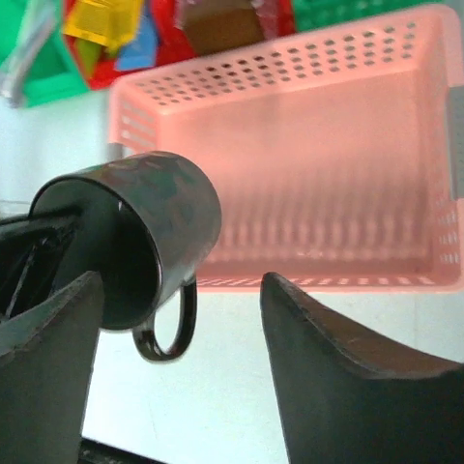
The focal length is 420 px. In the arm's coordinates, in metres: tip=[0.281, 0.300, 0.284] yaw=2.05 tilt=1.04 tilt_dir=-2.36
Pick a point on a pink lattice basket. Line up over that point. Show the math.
Pink lattice basket: at (316, 116)
Spot straight below the gripper: (314, 272)
Error right in the picture ≈ 0.006 m
Error up in the picture ≈ 0.152 m
Picture right, in the arm's axes = (cos(yaw), sin(yaw)) = (cos(2.05), sin(2.05)) = (-0.461, 0.887)
Picture up, in the arm's axes = (-sin(yaw), cos(yaw)) = (-0.887, -0.461)
Move = error right * picture right + error up * picture up = 0.006 * (-0.461, 0.887) + 0.152 * (-0.887, -0.461) = (-0.138, -0.065) m
Target = tip + move = (0.281, 0.300) + (-0.138, -0.065) = (0.143, 0.235) m
Length of the move = sqrt((-0.138)^2 + (-0.065)^2) = 0.153 m
Lined up already (within 0.02 m)? 0.153 >= 0.02, so no
